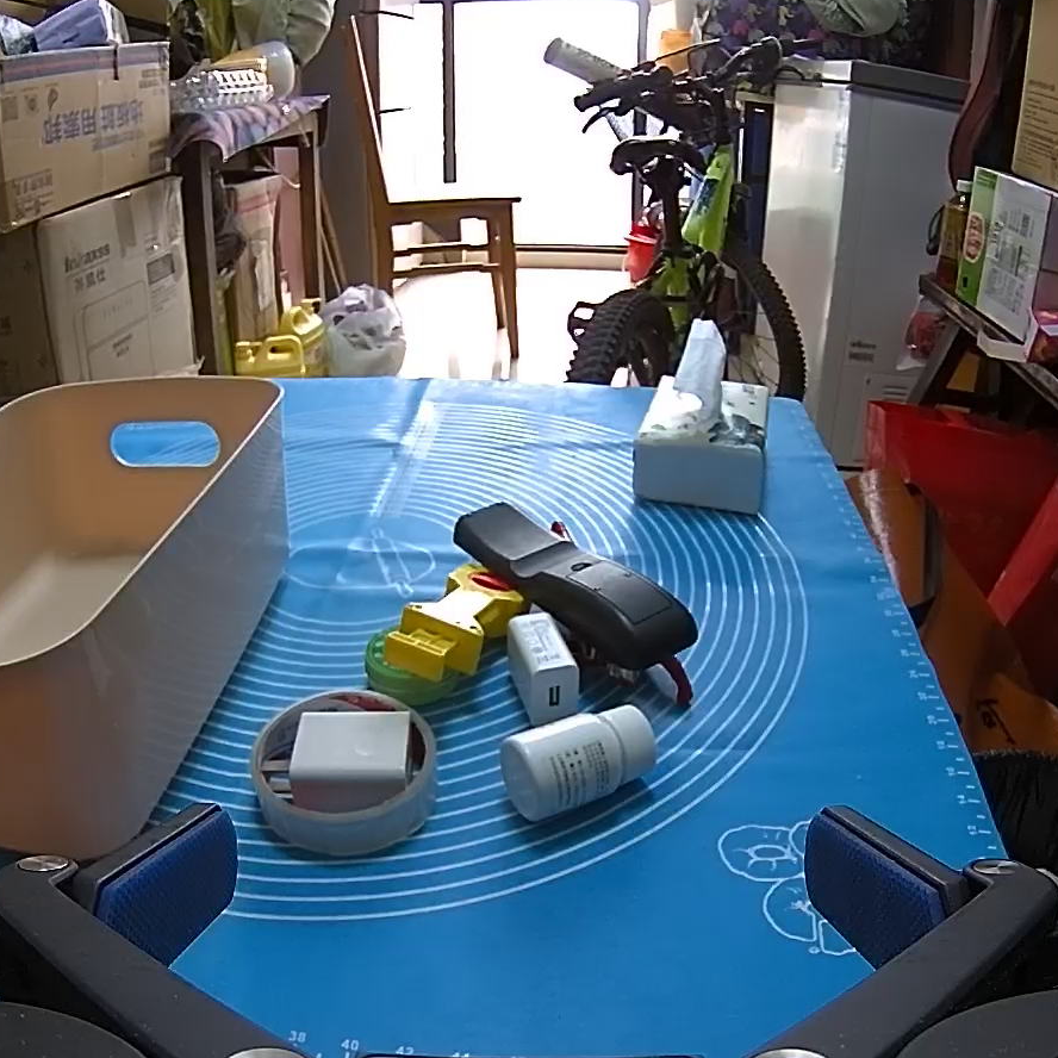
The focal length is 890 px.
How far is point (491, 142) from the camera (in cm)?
309.3
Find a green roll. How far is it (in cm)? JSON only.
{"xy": [387, 670], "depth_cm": 43.5}
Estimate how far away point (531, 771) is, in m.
0.357
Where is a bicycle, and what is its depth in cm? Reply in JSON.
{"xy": [683, 250], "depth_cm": 118.4}
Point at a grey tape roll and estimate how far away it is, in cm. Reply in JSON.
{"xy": [353, 829], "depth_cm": 35.2}
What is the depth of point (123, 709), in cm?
32.3
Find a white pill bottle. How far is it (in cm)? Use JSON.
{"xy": [578, 763], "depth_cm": 36.3}
